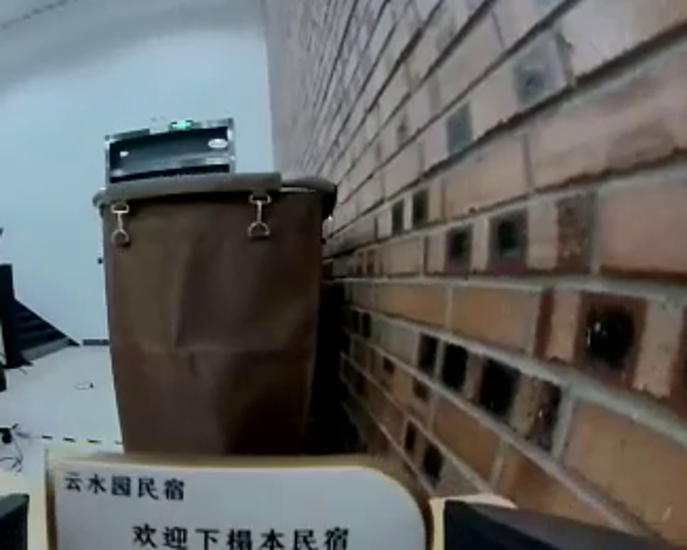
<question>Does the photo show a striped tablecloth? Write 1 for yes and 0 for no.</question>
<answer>0</answer>
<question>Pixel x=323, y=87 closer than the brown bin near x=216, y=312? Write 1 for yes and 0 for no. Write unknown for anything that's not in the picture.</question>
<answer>0.</answer>
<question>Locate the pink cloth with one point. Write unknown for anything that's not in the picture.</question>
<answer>unknown</answer>
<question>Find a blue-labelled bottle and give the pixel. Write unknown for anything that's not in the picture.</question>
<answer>unknown</answer>
